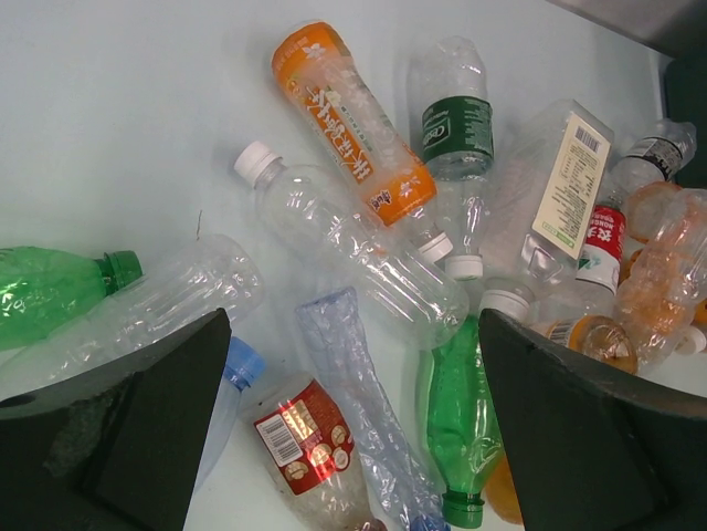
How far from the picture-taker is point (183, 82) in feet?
1.158

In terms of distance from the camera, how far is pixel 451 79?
1.291 ft

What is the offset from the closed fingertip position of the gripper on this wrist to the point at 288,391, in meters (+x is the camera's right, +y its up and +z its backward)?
(-0.043, -0.063, -0.135)

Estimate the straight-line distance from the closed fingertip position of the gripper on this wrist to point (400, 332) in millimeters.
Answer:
222

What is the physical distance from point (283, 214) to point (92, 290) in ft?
0.450

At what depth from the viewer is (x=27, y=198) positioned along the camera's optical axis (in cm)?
29.3

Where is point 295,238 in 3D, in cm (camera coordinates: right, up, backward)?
(-4.7, 2.4, -33.5)

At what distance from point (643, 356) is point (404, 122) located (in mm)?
325

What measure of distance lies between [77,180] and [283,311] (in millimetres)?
176

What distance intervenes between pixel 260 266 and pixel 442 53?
262 mm

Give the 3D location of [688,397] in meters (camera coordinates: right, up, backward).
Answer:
(0.055, -0.021, -0.071)

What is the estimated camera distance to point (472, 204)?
0.378 metres

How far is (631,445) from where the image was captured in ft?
0.206

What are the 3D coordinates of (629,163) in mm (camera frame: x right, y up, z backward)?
(313, 121, -490)

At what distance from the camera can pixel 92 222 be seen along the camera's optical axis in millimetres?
305

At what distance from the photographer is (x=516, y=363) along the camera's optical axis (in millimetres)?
111

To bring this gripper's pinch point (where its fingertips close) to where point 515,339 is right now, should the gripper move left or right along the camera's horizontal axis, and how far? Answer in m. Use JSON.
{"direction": "right", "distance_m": 0.043}

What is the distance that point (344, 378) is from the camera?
12.07 inches

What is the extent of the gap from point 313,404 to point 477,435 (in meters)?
0.139

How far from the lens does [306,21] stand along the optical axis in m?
0.411

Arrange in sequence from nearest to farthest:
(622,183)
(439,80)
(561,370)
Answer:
(561,370)
(439,80)
(622,183)

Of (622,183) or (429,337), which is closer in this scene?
(429,337)

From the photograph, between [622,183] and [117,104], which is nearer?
[117,104]

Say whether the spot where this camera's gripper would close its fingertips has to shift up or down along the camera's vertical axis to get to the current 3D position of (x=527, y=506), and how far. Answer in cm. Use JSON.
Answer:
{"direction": "down", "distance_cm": 4.1}

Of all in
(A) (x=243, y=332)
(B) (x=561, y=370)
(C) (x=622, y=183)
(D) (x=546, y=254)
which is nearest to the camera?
(B) (x=561, y=370)

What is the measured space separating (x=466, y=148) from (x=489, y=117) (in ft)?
0.155

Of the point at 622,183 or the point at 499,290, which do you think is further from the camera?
the point at 622,183
